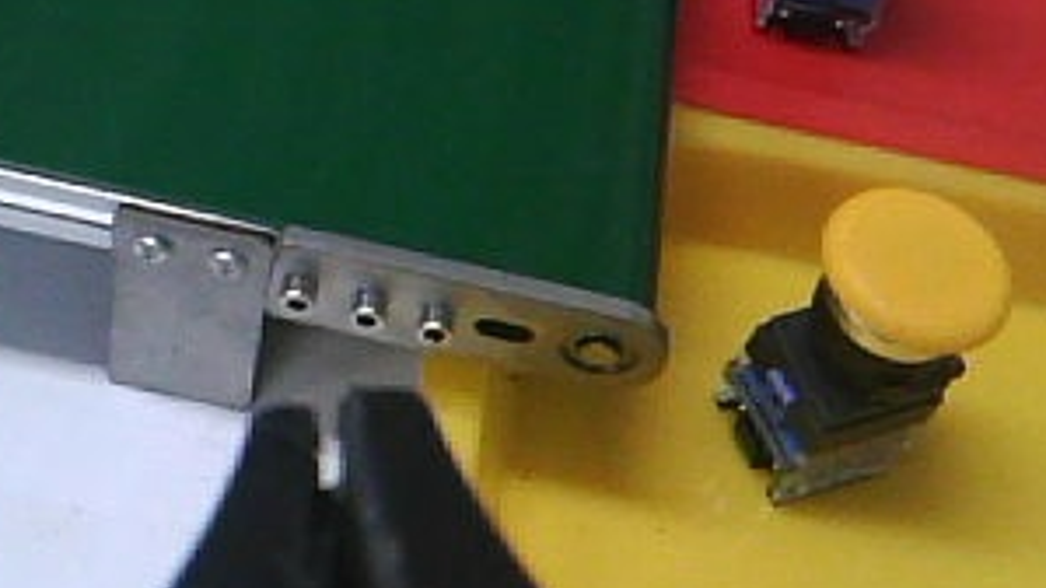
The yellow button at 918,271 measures 4 centimetres across.
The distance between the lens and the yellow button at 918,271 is 34 centimetres.
